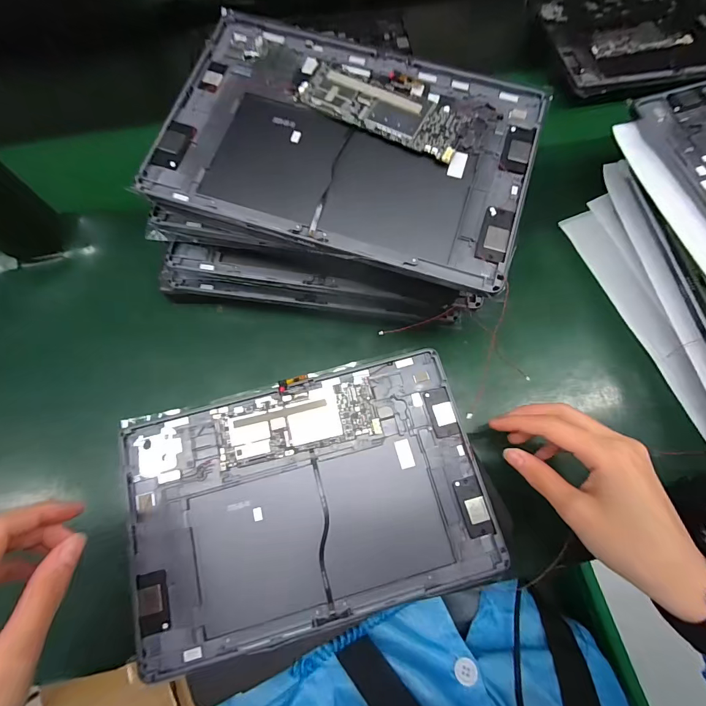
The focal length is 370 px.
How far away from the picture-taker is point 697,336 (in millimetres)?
303

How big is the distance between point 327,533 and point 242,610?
0.244 feet

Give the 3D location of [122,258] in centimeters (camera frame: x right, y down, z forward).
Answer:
(-24.6, -10.0, 39.2)

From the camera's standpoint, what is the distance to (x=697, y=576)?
0.637ft

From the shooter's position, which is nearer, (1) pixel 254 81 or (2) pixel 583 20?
(1) pixel 254 81

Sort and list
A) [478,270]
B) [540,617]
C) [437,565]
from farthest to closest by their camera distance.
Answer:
[540,617] > [437,565] > [478,270]

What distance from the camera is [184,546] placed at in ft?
0.86

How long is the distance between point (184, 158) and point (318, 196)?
0.10 meters

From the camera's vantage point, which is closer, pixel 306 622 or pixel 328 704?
pixel 306 622

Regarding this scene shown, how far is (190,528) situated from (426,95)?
0.36 meters

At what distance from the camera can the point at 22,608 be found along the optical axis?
17.0 cm

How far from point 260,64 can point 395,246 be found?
0.596 feet

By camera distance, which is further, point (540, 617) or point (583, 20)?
point (583, 20)

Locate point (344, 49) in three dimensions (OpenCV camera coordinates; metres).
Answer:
(-0.007, -0.234, 0.282)

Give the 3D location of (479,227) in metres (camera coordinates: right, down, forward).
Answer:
(0.084, -0.083, 0.244)

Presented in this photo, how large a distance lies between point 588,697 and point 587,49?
66.4cm

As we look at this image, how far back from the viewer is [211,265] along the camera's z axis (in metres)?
0.30

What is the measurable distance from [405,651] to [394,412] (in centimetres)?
23.0

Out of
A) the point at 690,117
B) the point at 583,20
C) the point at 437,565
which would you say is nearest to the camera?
the point at 437,565

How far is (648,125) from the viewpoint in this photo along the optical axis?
12.23 inches

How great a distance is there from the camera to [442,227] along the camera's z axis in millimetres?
248

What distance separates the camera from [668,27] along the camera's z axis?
17.23 inches

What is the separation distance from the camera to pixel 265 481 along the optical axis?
0.908ft
